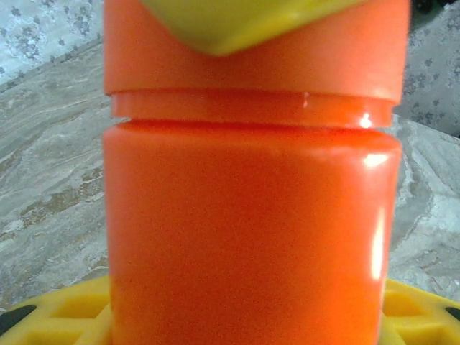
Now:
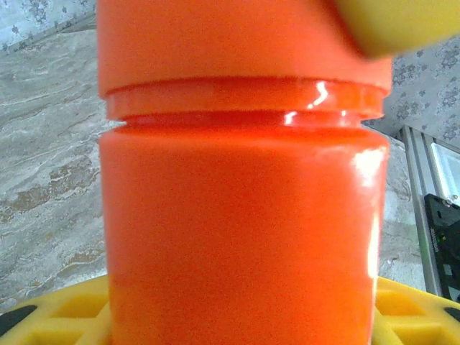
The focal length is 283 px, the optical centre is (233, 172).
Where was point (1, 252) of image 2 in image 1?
[32, 253]
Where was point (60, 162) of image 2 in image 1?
[92, 165]
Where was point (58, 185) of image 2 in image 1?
[89, 188]
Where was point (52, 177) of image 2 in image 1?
[84, 179]
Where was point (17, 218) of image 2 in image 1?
[49, 219]
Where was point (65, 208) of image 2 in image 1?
[94, 211]
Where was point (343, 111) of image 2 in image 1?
moved
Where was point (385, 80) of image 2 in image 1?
moved
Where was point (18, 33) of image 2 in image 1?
[64, 45]
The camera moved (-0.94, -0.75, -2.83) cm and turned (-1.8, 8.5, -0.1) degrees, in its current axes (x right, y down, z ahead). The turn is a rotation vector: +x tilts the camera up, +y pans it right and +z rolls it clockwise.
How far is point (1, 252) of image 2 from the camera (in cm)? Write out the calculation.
In image 1: (32, 253)
Lens distortion: small
With the camera's turn undone = (32, 253) rotated by (1.8, -8.5, 0.1) degrees = (-37, 253)
Disparity in x = -37 - 1 = -38 px
Pixels from centre = -37 - 233 = -270 px
Depth = (focal length * move right - pixels from centre * move ahead) / disparity = (283 * (-0.94) - (-270) * (-2.83)) / (-38) = (-266.02 - 764.1) / (-38) = -1030.12 / (-38) = 27.1 cm
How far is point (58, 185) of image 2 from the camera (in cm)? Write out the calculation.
In image 1: (89, 188)
Lens distortion: small
With the camera's turn undone = (89, 188) rotated by (1.8, -8.5, 0.1) degrees = (32, 180)
Disparity in x = 32 - 58 = -26 px
Pixels from centre = 32 - 233 = -201 px
Depth = (focal length * move right - pixels from centre * move ahead) / disparity = (283 * (-0.94) - (-201) * (-2.83)) / (-26) = (-266.02 - 568.83) / (-26) = -834.85 / (-26) = 32.1 cm
